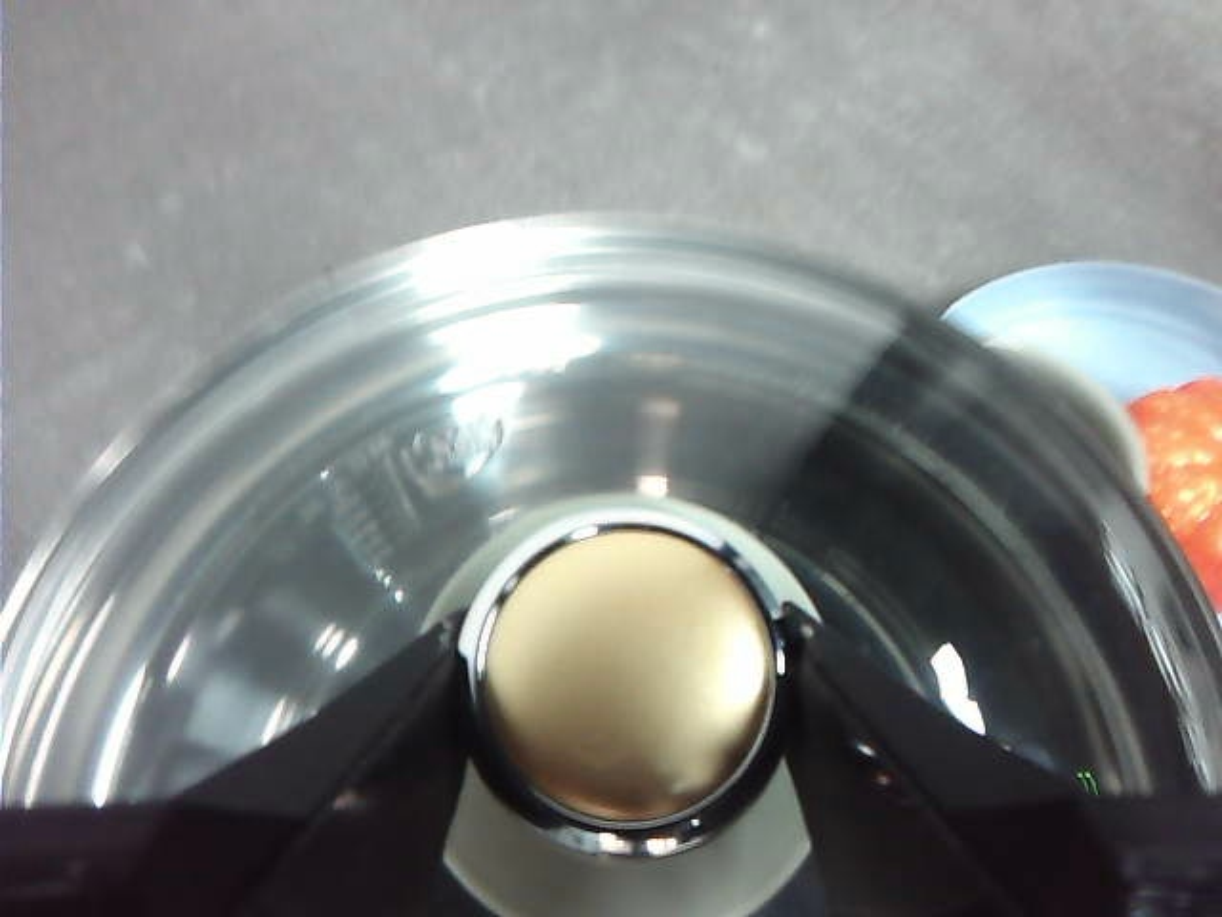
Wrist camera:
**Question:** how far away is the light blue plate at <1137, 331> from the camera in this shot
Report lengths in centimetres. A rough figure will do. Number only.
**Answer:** 38

